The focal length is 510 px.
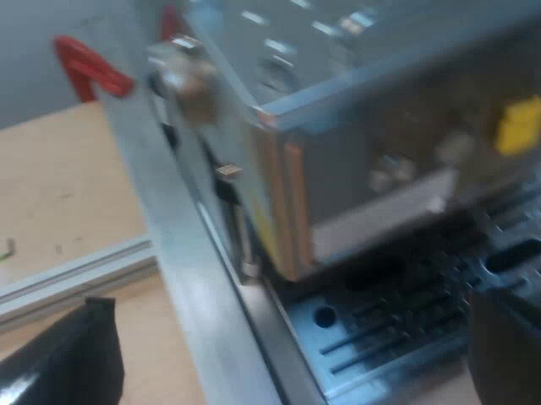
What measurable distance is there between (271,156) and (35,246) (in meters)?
0.433

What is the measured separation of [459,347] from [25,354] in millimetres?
349

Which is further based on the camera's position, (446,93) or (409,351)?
(409,351)

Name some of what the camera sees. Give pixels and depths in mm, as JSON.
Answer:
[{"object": "aluminium rail", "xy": [76, 274], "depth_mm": 472}]

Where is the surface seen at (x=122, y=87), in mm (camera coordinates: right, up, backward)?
(-171, 141, -568)

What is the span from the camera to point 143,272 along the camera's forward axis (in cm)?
48.8

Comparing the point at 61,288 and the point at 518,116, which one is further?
the point at 61,288

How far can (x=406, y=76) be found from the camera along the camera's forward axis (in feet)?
0.542

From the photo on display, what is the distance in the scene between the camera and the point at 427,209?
0.751 ft

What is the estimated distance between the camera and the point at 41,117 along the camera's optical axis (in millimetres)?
636

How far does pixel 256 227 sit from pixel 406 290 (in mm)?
205

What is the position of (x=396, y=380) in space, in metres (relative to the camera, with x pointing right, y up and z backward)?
(0.085, -0.119, -0.371)

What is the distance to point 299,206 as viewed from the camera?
7.50 inches

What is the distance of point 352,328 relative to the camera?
392mm

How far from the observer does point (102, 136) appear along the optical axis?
0.609 m

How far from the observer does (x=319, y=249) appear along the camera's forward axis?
0.217m

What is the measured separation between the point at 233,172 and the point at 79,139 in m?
0.423

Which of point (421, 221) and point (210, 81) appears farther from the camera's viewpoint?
point (421, 221)
